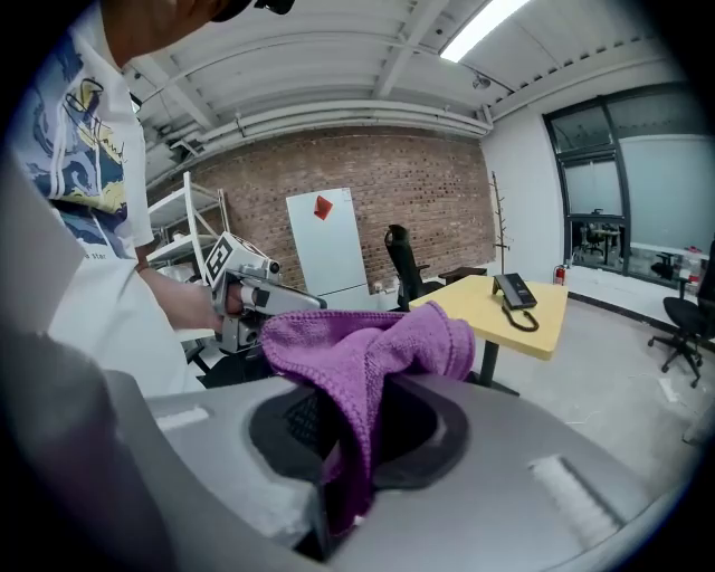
For the point at (487, 266) and the point at (437, 178), whose distance to the camera is larger?
Answer:
Of the pair the point at (487, 266) and the point at (437, 178), the one farther out is the point at (487, 266).
does the point at (472, 145) sit further than 4 ft away from the lens
Answer:
Yes
When you look at this photo, can you tell me which of the two, the point at (327, 175) or the point at (315, 236), is positioned farther away from the camera that took it?
Answer:
Seen from the camera, of the point at (327, 175) and the point at (315, 236) the further one is the point at (327, 175).
